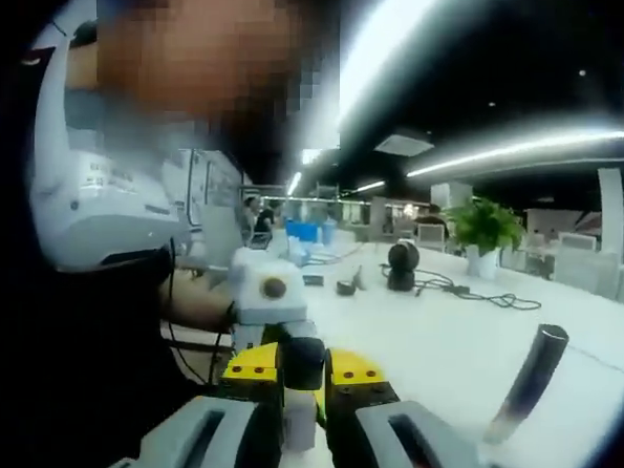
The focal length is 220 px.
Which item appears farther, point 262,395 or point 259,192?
point 259,192

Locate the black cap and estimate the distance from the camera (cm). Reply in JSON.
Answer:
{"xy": [303, 360], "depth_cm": 9.7}

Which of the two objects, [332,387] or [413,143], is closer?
[332,387]

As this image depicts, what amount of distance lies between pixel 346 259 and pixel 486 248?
61.6cm

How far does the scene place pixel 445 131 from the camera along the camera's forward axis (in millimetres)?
2802

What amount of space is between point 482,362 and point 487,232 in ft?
1.963

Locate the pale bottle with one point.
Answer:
(300, 423)

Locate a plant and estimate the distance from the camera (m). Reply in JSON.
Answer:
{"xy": [483, 229], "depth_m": 0.635}

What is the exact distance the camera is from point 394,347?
29.7cm

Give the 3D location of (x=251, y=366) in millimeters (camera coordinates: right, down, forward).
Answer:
(-25, 55, 78)

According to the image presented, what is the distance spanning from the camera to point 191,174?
2310 millimetres

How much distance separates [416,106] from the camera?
2390mm

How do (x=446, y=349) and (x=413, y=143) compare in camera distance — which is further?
(x=413, y=143)

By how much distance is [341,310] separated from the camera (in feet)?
1.482

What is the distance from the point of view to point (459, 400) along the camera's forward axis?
0.156m

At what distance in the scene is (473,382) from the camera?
17.9 cm

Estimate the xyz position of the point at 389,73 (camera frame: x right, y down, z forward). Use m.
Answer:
(0.854, -1.786, 1.887)

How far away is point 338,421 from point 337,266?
2.770 feet

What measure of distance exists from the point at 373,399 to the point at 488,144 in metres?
4.202

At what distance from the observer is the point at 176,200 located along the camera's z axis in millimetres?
1960
